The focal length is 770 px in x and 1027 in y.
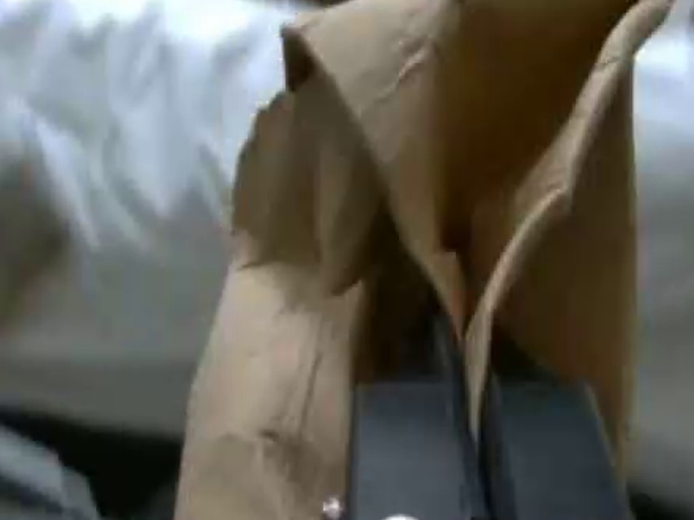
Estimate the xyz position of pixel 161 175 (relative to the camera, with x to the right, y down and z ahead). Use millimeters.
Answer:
(-113, -38, 490)

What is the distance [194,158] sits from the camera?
0.489 meters

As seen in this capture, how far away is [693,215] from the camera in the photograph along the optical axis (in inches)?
18.60

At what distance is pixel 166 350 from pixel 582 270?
400 millimetres

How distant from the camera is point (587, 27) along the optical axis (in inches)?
5.79

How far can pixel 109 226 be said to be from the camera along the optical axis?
1.619 ft

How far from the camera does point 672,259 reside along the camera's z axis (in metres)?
0.480

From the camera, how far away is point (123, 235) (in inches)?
19.36

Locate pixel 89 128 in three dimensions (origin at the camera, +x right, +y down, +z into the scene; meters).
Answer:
(-0.161, -0.061, 0.503)

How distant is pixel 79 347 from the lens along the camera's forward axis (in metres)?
0.513

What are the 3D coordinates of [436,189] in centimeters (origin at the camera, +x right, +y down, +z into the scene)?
(1.7, -1.0, 14.7)

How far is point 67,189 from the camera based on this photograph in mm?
505

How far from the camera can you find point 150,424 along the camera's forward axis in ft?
1.835

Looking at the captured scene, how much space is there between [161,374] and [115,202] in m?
0.092

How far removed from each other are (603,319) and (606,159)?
0.022m
